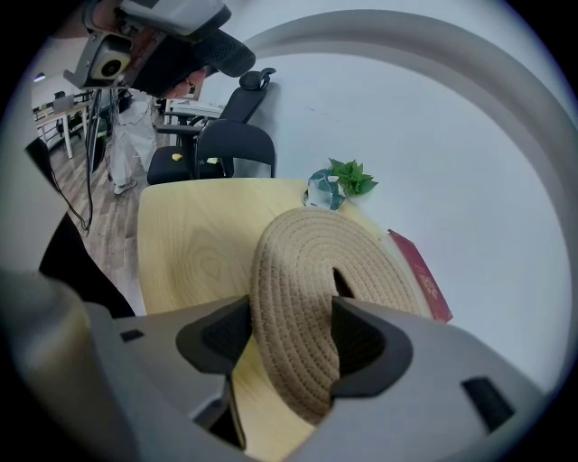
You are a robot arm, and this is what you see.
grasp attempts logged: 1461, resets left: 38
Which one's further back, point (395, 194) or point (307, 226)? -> point (395, 194)
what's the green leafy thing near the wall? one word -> Plant
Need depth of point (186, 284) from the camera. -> 4.8 in
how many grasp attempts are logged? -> 1461 grasp attempts
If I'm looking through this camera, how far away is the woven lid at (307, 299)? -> 3.9 in
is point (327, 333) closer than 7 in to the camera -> yes
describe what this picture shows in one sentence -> A wrist-camera view of a gripper at a round woven straw item over a light wood table, with a small plant and a dark red item by a white wall and black chairs behind.
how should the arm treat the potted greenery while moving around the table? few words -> Keep clear, don't knock it over
